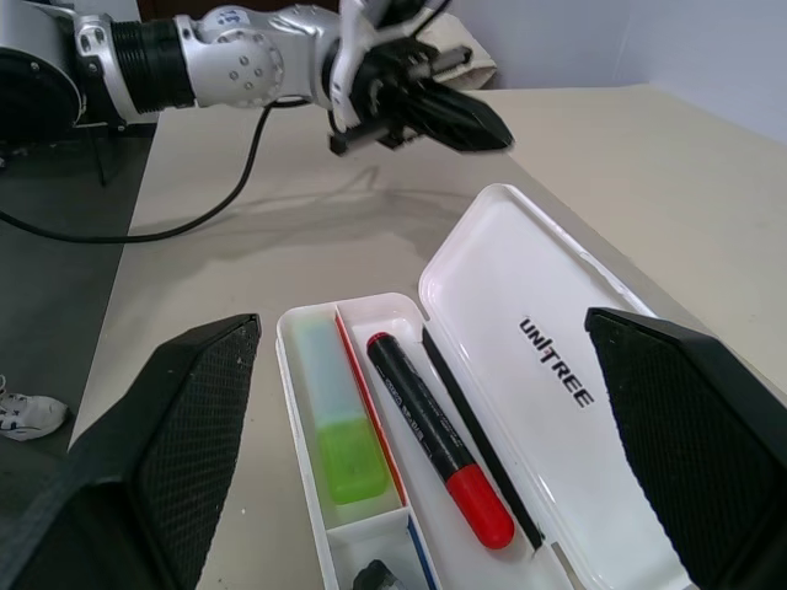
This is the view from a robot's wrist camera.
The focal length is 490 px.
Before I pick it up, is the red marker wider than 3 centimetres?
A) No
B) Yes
A) No
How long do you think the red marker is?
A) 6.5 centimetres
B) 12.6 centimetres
B) 12.6 centimetres
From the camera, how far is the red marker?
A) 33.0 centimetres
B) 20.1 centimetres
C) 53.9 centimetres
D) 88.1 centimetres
B) 20.1 centimetres
